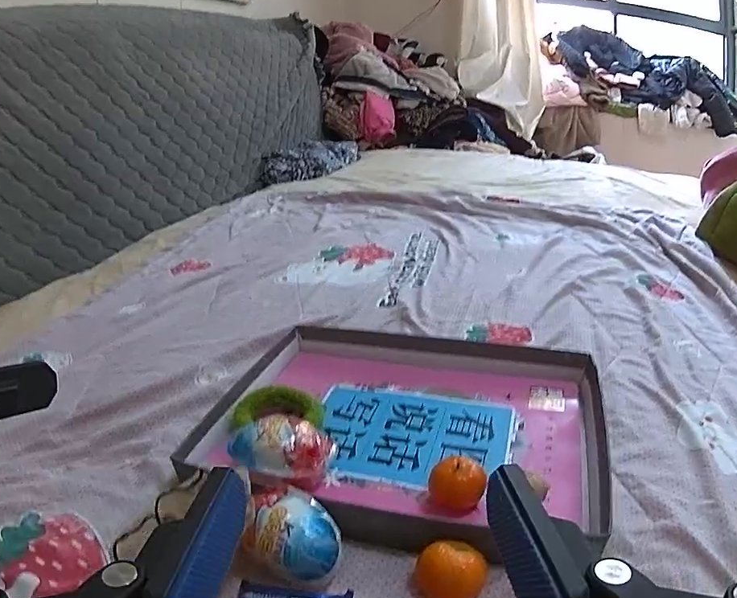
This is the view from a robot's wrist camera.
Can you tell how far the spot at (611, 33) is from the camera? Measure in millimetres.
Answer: 2643 millimetres
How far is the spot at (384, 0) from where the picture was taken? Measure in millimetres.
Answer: 2494 millimetres
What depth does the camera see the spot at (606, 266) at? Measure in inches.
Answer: 26.2 inches
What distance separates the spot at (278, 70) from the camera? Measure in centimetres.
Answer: 158.7 centimetres
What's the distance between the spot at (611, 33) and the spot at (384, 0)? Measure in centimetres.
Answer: 149.8 centimetres
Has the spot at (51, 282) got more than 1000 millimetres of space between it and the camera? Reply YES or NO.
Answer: NO
